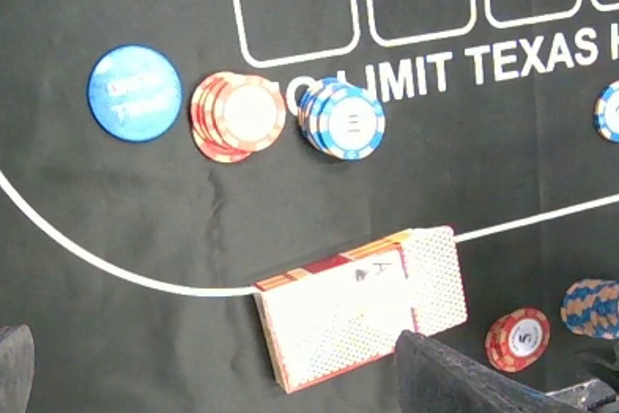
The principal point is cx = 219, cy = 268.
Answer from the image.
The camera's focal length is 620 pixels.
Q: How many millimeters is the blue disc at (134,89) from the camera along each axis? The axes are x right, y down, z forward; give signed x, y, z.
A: (-44, -93, 321)
